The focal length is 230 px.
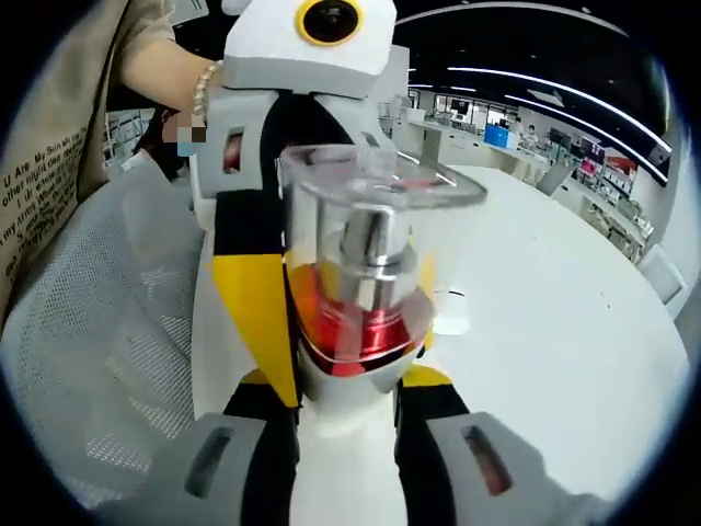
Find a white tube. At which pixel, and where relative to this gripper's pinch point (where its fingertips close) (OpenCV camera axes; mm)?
(452, 312), offset (85, -9, 65)

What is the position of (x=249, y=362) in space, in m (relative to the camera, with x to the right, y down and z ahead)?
(-0.086, 0.087, 0.176)

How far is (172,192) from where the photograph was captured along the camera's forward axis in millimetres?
294

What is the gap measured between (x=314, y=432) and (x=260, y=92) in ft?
0.672

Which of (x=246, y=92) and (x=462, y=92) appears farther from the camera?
(x=462, y=92)

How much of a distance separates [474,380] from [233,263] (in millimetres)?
204

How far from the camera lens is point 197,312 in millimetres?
213

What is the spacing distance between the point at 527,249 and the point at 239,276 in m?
0.452

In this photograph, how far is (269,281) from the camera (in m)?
0.069

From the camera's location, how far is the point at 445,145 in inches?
100.66

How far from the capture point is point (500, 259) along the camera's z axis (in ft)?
0.997

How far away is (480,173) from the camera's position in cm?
73.3

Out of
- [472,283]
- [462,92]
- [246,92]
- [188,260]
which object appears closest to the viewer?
[246,92]

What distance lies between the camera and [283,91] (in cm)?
8.0

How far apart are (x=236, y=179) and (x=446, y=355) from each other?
207 millimetres

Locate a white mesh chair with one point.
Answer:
(99, 319)

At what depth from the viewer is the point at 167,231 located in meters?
0.268

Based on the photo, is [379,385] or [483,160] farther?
[483,160]

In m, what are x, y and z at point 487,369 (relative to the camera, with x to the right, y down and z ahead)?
(0.130, 0.100, 0.168)
